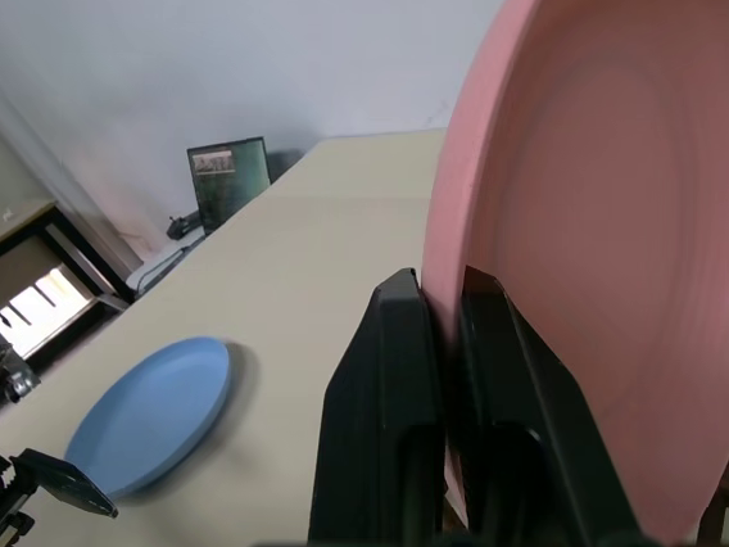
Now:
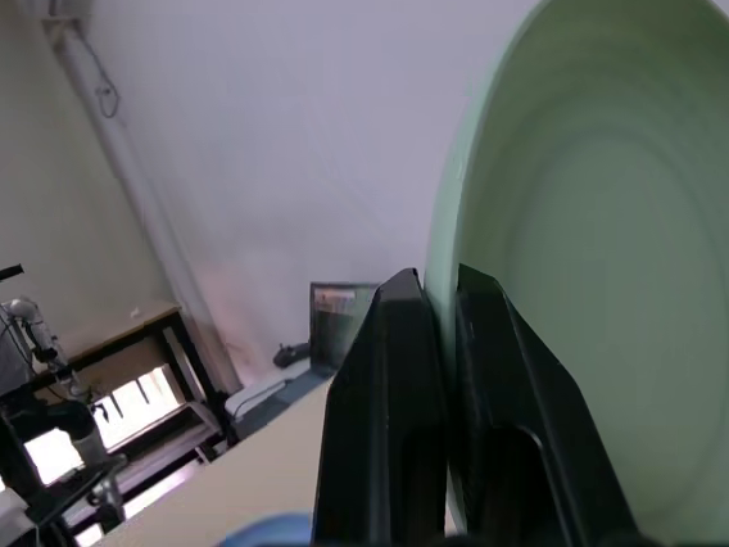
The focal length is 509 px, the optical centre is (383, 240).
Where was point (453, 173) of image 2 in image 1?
moved
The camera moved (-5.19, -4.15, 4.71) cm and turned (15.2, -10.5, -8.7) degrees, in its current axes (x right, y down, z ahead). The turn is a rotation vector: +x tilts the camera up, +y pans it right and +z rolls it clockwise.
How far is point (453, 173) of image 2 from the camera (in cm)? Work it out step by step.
Same point in image 1: it moved, so can't triangulate
Estimated depth ≈ 8.4 cm
